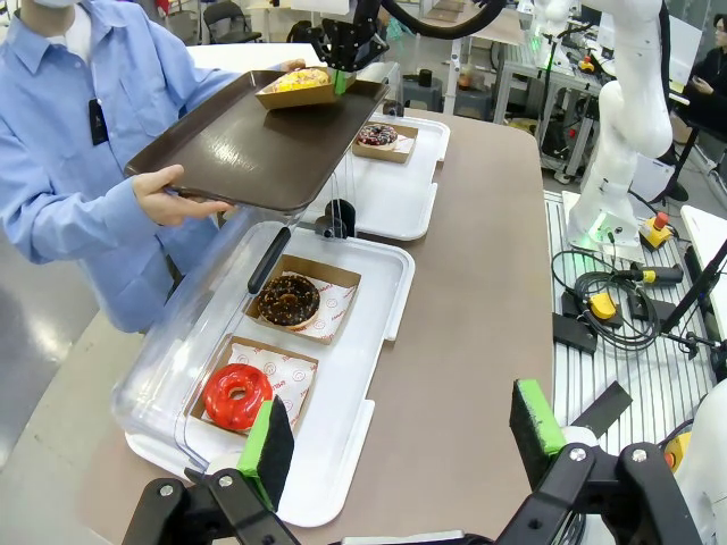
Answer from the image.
- lens-to-point at (165, 237) distance: 65.2 centimeters
- lens-to-point at (460, 162) distance: 91.5 centimeters
- lens-to-point at (15, 333) distance: 151.3 centimeters
- lens-to-point at (604, 66) distance: 192.7 centimeters
- lens-to-point at (427, 523) distance: 42.7 centimeters
- lens-to-point at (97, 523) distance: 38.6 centimeters
- the point at (624, 350) camera depth: 74.5 centimeters
